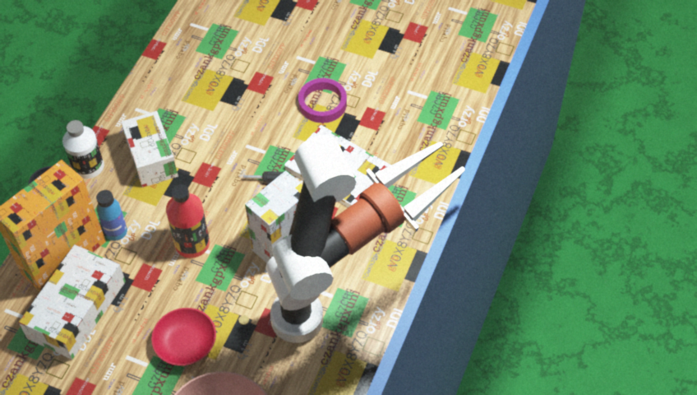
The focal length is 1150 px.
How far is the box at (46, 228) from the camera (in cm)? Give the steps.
Real size ≈ 16.8 cm
Endpoints: (12, 254), (89, 197)
Apparent size = sqrt((89 - 12)^2 + (254 - 197)^2) = 96 px
Depth = focal length * real size / apparent size = 1150 * 16.8 / 96 = 201.2 cm
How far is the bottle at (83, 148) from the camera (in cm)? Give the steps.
Real size ≈ 6.0 cm
Endpoints: (66, 154), (97, 144)
Apparent size = sqrt((97 - 66)^2 + (154 - 144)^2) = 33 px
Depth = focal length * real size / apparent size = 1150 * 6.0 / 33 = 209.1 cm
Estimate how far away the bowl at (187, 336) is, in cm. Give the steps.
Real size ≈ 11.1 cm
Endpoints: (152, 336), (215, 336)
Apparent size = 215 - 152 = 63 px
Depth = focal length * real size / apparent size = 1150 * 11.1 / 63 = 202.6 cm
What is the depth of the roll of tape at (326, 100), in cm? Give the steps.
Real size ≈ 9.6 cm
Endpoints: (298, 100), (346, 100)
Apparent size = 346 - 298 = 48 px
Depth = focal length * real size / apparent size = 1150 * 9.6 / 48 = 230.0 cm
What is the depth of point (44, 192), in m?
1.975
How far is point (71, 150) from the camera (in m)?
2.170
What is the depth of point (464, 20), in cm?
246.3
